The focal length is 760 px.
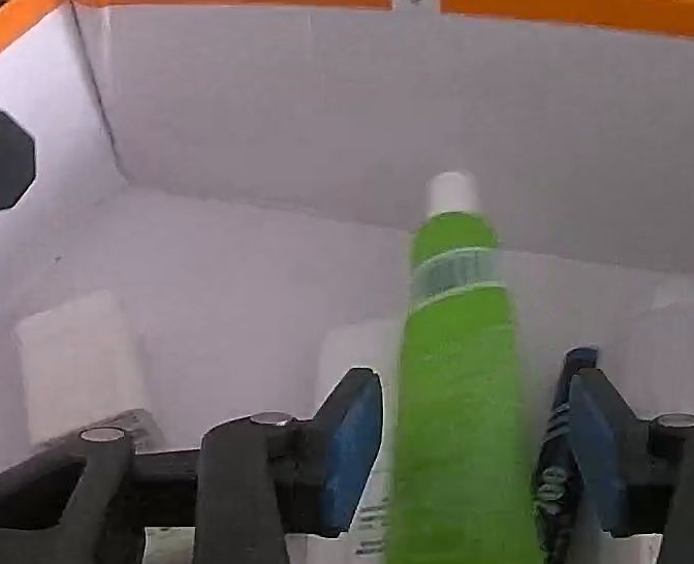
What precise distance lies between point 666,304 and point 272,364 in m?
0.13

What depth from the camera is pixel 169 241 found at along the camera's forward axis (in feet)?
0.98

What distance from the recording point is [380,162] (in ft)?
0.85

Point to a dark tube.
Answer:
(556,499)

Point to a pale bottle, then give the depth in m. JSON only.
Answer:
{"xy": [685, 334], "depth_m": 0.217}

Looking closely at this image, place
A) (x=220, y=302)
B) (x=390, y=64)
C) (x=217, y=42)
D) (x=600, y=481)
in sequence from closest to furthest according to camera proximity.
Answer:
(x=600, y=481), (x=390, y=64), (x=217, y=42), (x=220, y=302)

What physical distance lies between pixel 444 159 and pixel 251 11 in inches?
3.12

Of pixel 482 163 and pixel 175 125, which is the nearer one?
pixel 482 163

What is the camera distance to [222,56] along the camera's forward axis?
25.4 cm

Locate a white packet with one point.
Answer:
[75,354]

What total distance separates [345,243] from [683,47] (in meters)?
0.14

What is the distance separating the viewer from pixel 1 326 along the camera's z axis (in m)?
0.28

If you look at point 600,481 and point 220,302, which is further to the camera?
point 220,302

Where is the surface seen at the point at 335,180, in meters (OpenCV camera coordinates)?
(-0.004, -0.036, 0.275)

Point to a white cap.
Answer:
(451, 193)

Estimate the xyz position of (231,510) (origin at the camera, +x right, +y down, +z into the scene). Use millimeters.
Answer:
(-13, 24, 78)

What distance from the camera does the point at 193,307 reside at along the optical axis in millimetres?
273

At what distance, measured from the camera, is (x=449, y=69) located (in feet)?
0.73

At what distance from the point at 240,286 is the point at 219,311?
13 millimetres

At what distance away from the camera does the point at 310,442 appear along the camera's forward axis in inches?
3.94

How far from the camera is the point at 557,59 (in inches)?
8.09
